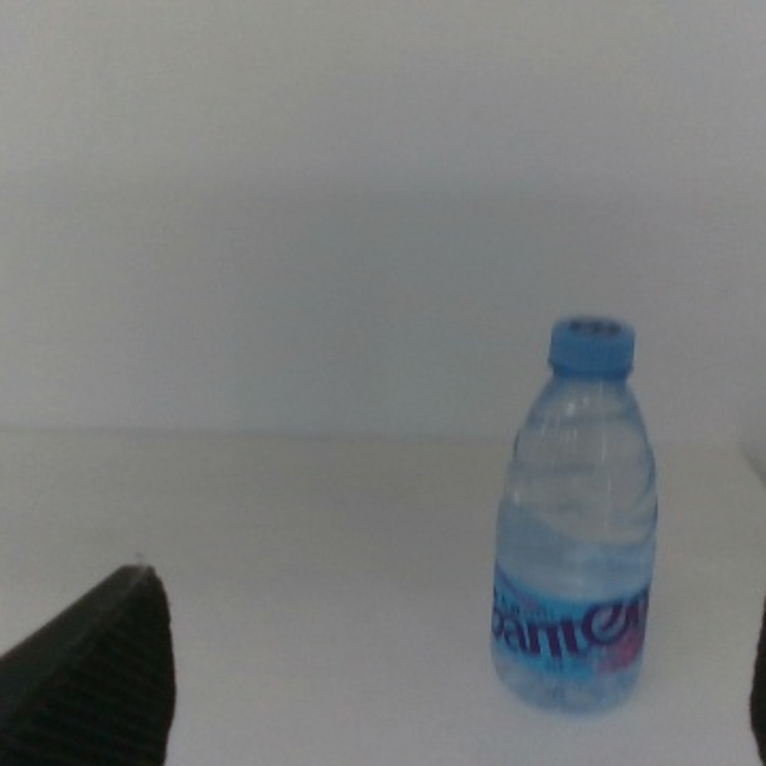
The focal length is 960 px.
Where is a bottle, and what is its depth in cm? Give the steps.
Location: (577, 503)
Opposite edges: (499, 509), (657, 518)
Apparent span = sqrt((657 - 499)^2 + (518 - 509)^2) = 158 px
Actual span ≈ 6.3 cm
Depth = focal length * actual span / apparent span = 960 * 6.3 / 158 = 38.3 cm
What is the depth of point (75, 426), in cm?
66.9
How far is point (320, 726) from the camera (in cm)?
39.9
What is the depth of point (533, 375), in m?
0.65
